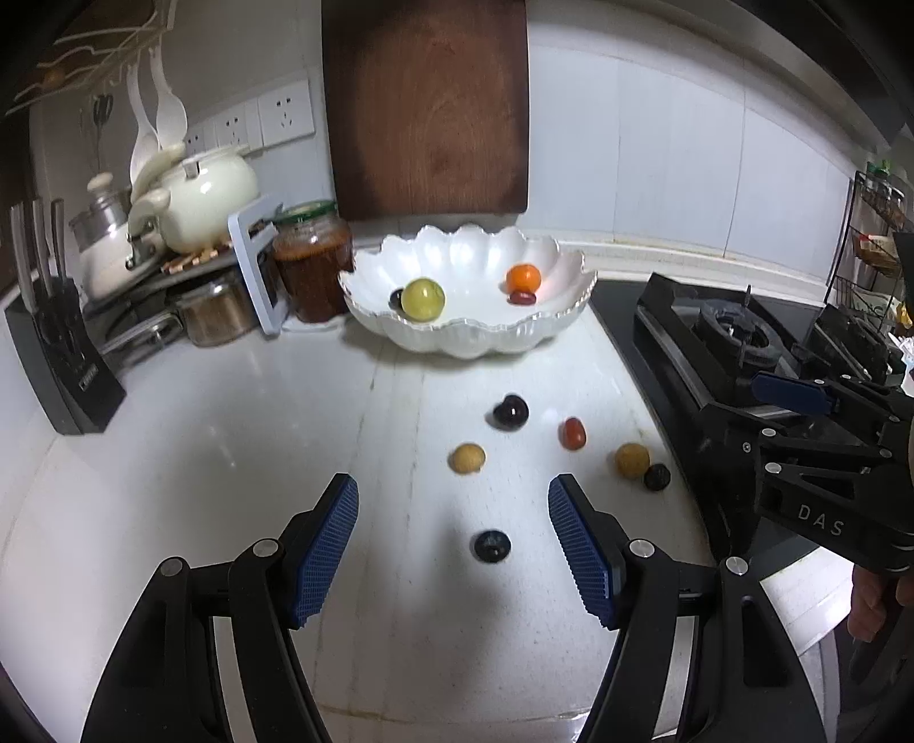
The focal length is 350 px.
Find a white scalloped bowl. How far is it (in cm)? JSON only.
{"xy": [471, 262], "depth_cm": 47.9}
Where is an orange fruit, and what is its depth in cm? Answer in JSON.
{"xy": [525, 277], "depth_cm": 40.5}
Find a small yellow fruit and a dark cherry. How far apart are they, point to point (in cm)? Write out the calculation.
Small yellow fruit: pixel (468, 458), depth ≈ 24.1 cm
Dark cherry: pixel (512, 411), depth ≈ 26.8 cm
Difference in the image plane ≈ 4.7 cm
Depth difference = 26.8 − 24.1 = 2.7 cm
Distance = √(difference in the image plane² + depth difference²) = √(4.7² + 2.7²) = 5.4 cm
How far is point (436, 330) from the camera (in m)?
0.283
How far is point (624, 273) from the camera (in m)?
0.506
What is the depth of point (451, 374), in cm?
33.6
